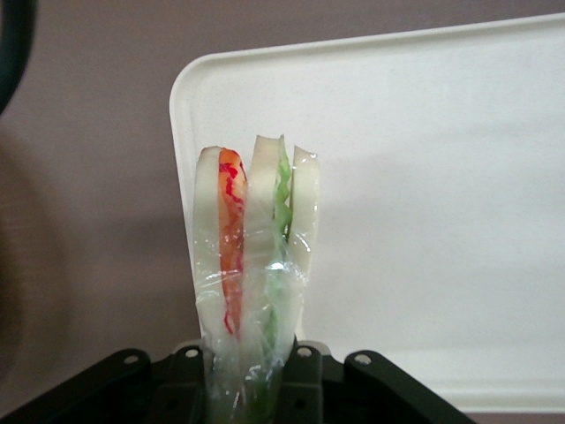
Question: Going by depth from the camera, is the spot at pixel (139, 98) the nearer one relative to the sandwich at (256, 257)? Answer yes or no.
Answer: No.

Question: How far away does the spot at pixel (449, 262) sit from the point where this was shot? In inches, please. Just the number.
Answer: 9.6

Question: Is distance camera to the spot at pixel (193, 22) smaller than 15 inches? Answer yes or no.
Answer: Yes.

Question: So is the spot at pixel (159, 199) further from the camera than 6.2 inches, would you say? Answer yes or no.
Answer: Yes.

